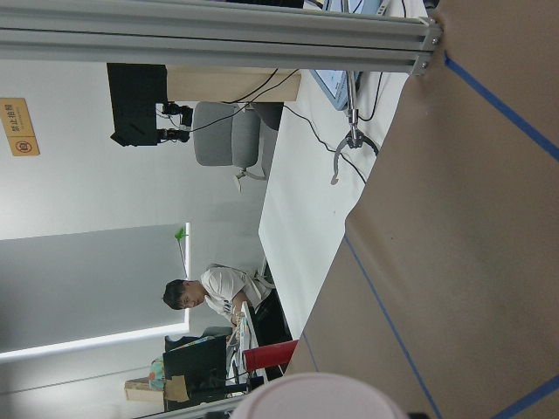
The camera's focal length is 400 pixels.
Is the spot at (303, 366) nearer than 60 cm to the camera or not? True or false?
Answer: False.
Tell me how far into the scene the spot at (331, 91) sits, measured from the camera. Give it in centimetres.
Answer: I'd say 98.9 cm.
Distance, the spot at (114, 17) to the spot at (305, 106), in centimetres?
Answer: roughly 85.1 cm
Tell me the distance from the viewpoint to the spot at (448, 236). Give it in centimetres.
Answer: It's about 53.9 cm away.
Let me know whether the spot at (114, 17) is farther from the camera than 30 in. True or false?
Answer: False.
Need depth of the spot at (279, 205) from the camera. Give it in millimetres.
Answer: Maybe 1511 mm.
